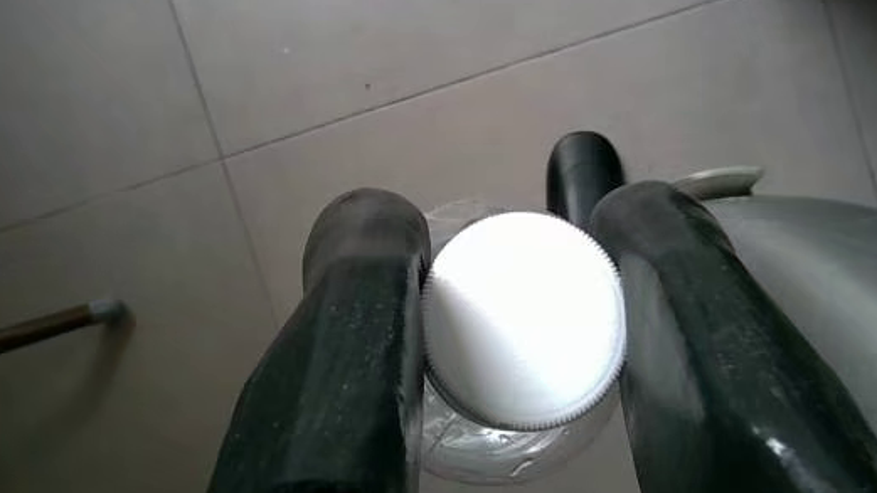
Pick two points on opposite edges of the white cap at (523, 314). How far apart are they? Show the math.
Real span ≈ 2.8 cm
Opposite edges: (523, 212), (523, 429)
Apparent span = 429 - 212 = 217 px
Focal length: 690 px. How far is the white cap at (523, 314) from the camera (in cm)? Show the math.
Distance = focal length * real span / apparent span = 690 * 2.8 / 217 = 8.9 cm
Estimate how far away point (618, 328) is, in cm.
8.5
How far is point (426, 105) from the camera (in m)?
0.654
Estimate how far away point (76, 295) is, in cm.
75.5
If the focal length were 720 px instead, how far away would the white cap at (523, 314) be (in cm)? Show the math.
Distance = focal length * real span / apparent span = 720 * 2.8 / 217 = 9.3 cm
